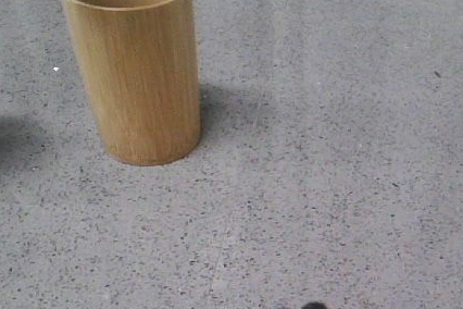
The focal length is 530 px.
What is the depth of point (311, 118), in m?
0.471
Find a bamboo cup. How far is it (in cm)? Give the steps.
Pixel: (135, 31)
Edges: (81, 73), (195, 44)
Span in the image = sqrt((195 - 81)**2 + (73 - 44)**2) = 118 px
Physical span ~ 7.8 cm
Distance = focal length * physical span / span in the image = 530 * 7.8 / 118 = 35.0 cm
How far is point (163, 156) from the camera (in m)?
0.409
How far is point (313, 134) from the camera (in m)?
0.456
